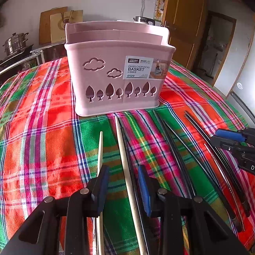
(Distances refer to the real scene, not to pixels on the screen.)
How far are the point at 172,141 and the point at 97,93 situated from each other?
125mm

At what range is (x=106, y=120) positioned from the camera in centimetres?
17.2

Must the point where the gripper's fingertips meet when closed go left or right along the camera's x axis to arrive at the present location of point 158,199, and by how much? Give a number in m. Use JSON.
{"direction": "right", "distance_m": 0.025}

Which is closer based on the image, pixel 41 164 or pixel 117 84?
pixel 41 164

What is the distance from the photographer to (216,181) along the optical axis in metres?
0.126

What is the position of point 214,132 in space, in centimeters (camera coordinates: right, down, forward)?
(16.8, 0.5, 18.8)

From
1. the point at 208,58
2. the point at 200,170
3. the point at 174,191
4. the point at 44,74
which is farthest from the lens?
the point at 208,58

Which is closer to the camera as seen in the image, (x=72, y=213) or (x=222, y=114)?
(x=72, y=213)

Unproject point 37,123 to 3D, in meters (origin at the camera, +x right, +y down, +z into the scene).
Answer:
(-0.143, -0.010, 0.153)

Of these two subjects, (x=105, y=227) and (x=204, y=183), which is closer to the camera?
(x=105, y=227)

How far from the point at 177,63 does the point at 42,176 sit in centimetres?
60.1

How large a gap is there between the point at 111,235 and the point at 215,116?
28.7 cm

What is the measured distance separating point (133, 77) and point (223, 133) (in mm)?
172

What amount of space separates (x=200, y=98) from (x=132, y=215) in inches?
11.47

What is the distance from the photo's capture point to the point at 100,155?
134 mm

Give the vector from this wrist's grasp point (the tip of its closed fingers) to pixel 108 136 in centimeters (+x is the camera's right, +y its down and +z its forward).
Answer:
(-2.1, -3.4, 2.8)

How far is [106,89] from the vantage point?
16.1 centimetres

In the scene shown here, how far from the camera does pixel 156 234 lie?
0.083 meters

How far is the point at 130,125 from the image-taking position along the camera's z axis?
6.76 inches

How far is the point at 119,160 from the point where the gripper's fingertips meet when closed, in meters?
0.012

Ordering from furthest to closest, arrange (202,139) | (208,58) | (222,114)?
(208,58), (222,114), (202,139)

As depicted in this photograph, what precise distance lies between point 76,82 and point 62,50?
130.1 cm

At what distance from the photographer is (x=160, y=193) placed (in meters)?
0.071

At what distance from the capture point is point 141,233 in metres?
0.082

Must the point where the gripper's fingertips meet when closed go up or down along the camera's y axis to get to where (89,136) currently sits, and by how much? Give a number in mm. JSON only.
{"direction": "up", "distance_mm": 35}

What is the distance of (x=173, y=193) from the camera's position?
0.070 metres

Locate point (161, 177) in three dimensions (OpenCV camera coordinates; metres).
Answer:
(0.039, 0.056, 0.125)
